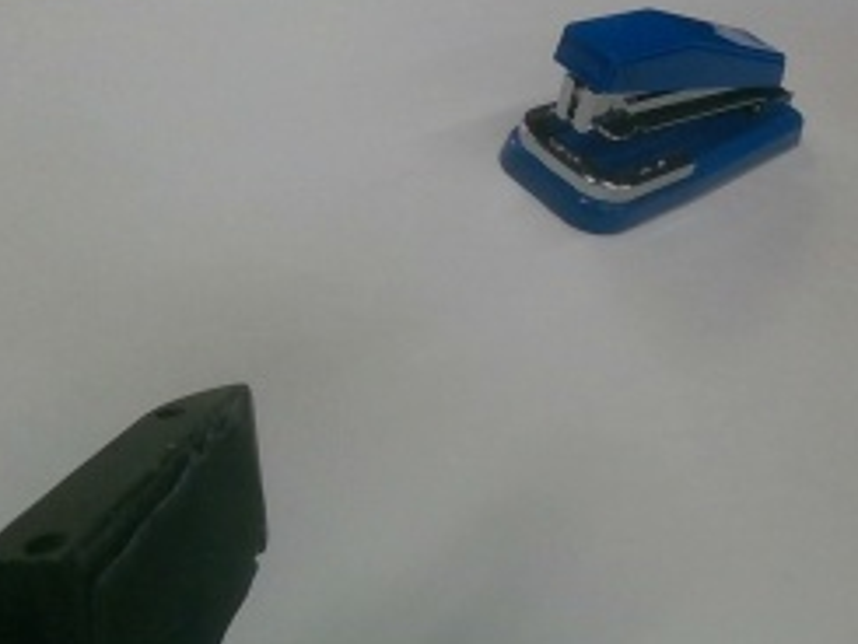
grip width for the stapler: 2.7 in
